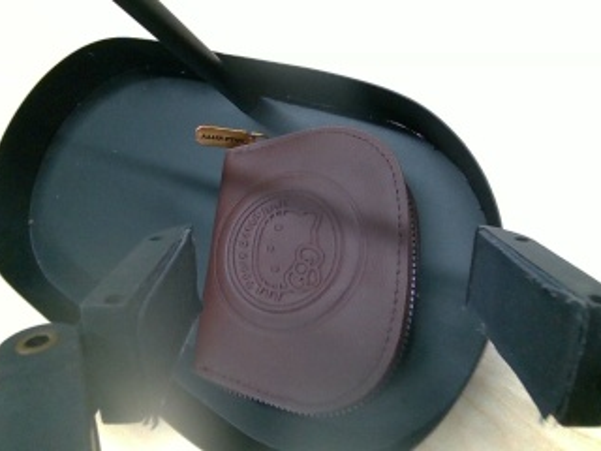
Where in the image do you see the purse, and how far from the camera (in cm)?

<312, 273>, 14.9 centimeters

Range to the spot at <156, 273>, in cm?

8.0 centimeters

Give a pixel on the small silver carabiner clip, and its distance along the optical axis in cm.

Not in frame

please estimate depth for the spot at <295, 416>
I need it in cm.

16.4 centimeters

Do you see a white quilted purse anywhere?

Nope

